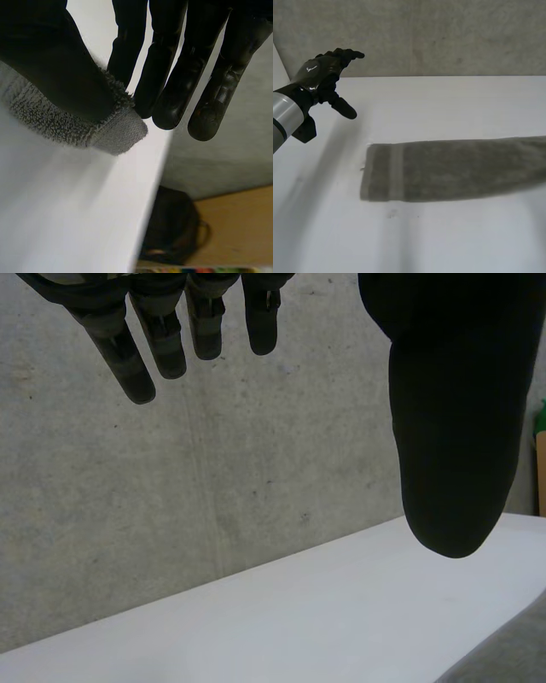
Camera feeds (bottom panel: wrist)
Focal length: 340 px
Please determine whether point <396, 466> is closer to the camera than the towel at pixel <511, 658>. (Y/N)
N
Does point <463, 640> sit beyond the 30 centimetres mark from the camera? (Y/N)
Y
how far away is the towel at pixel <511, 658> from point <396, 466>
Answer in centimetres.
61.4 centimetres
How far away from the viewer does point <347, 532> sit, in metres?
0.818 metres
